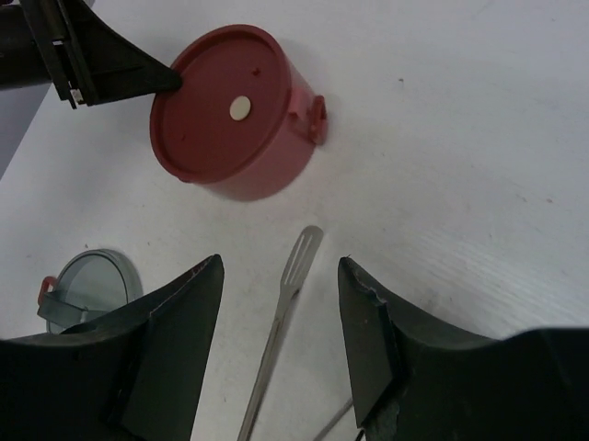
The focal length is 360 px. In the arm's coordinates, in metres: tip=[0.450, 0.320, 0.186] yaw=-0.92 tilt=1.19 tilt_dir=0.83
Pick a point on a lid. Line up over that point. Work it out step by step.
Lid: pixel (212, 128)
Going straight down, the gripper lands at: (370, 293)
Gap right in the image ~ -0.115 m
Gap up in the image ~ 0.141 m
Image right, in the arm's axes = (cos(yaw), sin(yaw)) = (cos(-0.92), sin(-0.92)) = (0.606, -0.796)
Image up, in the arm's axes = (-sin(yaw), cos(yaw)) = (0.796, 0.606)
Move = gap right * image right + gap up * image up = -0.115 * (0.606, -0.796) + 0.141 * (0.796, 0.606) = (0.043, 0.177) m
Goal = tip + move = (0.450, 0.320) + (0.043, 0.177) = (0.493, 0.497) m
Distance to move = sqrt(0.043**2 + 0.177**2) = 0.182 m
Already lined up (within 0.02 m)? 0.182 >= 0.02, so no
